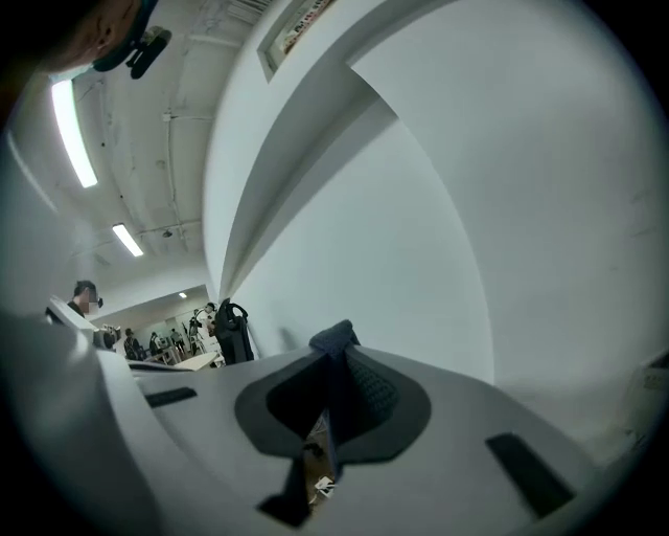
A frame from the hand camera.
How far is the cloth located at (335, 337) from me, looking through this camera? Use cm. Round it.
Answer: 10 centimetres
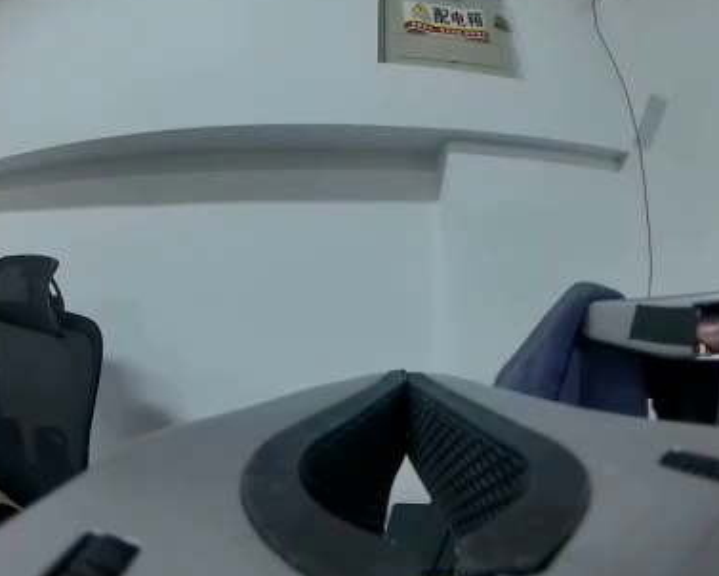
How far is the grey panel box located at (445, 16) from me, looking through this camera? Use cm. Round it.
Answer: 65 centimetres
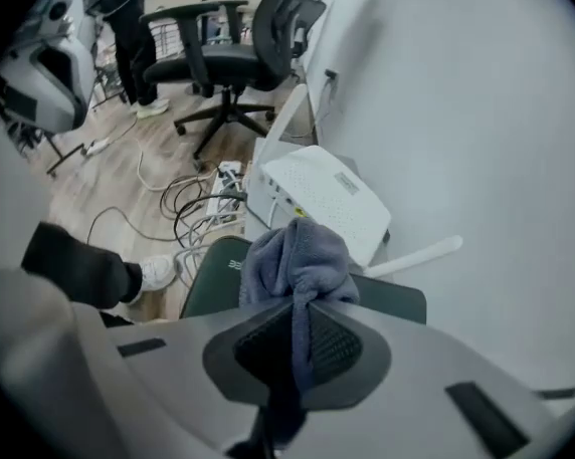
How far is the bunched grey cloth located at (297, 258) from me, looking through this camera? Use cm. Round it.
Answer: 10 centimetres
